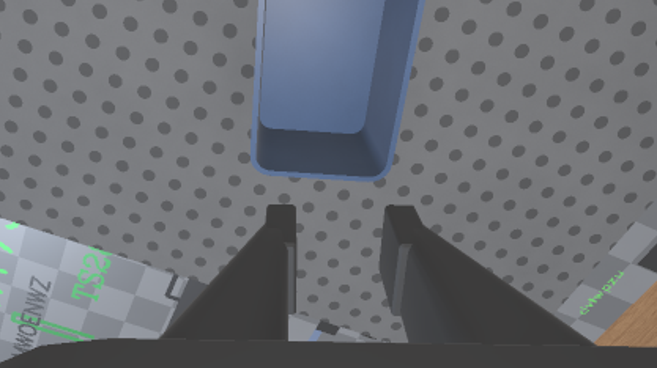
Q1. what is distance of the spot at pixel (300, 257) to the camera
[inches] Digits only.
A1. 11.3

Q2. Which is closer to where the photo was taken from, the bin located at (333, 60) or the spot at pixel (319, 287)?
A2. bin located at (333, 60)

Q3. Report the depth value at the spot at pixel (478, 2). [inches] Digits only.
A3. 8.9

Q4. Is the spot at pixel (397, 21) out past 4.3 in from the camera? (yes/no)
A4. Yes

